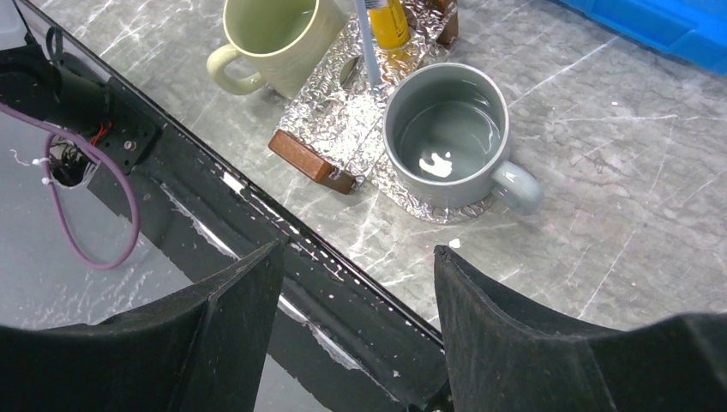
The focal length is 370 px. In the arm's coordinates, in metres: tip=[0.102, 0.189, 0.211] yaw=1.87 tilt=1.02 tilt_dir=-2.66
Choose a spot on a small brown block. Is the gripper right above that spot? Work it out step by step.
Small brown block: pixel (324, 173)
Going straight down, the gripper lands at: (427, 251)
Offset right in the image ≈ -0.070 m
Offset up in the image ≈ 0.061 m
Image right, in the arm's axes = (cos(yaw), sin(yaw)) = (cos(1.87), sin(1.87)) = (-0.295, 0.956)
Image up, in the arm's axes = (-sin(yaw), cos(yaw)) = (-0.956, -0.295)
Move = offset right × image right + offset up × image up = -0.070 × (-0.295, 0.956) + 0.061 × (-0.956, -0.295) = (-0.038, -0.085) m
New position = tip + move = (0.102, 0.189) + (-0.038, -0.085) = (0.064, 0.104) m
Length of the move = √((-0.038)² + (-0.085)²) = 0.093 m
Lined up (within 0.02 m)? 0.093 ≥ 0.02, so no
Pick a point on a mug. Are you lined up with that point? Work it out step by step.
Mug: pixel (281, 32)
Going straight down, the gripper lands at: (427, 251)
Offset right in the image ≈ -0.144 m
Offset up in the image ≈ 0.226 m
Image right, in the arm's axes = (cos(yaw), sin(yaw)) = (cos(1.87), sin(1.87)) = (-0.295, 0.956)
Image up, in the arm's axes = (-sin(yaw), cos(yaw)) = (-0.956, -0.295)
Move = offset right × image right + offset up × image up = -0.144 × (-0.295, 0.956) + 0.226 × (-0.956, -0.295) = (-0.174, -0.204) m
New position = tip + move = (0.102, 0.189) + (-0.174, -0.204) = (-0.072, -0.015) m
Length of the move = √((-0.174)² + (-0.204)²) = 0.268 m
Lined up (within 0.02 m)? 0.268 ≥ 0.02, so no
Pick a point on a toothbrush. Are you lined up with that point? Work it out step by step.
Toothbrush: pixel (372, 64)
Going straight down, the gripper lands at: (427, 251)
Offset right in the image ≈ -0.025 m
Offset up in the image ≈ 0.137 m
Image right, in the arm's axes = (cos(yaw), sin(yaw)) = (cos(1.87), sin(1.87)) = (-0.295, 0.956)
Image up, in the arm's axes = (-sin(yaw), cos(yaw)) = (-0.956, -0.295)
Move = offset right × image right + offset up × image up = -0.025 × (-0.295, 0.956) + 0.137 × (-0.956, -0.295) = (-0.124, -0.064) m
New position = tip + move = (0.102, 0.189) + (-0.124, -0.064) = (-0.022, 0.125) m
Length of the move = √((-0.124)² + (-0.064)²) = 0.140 m
Lined up (within 0.02 m)? 0.140 ≥ 0.02, so no
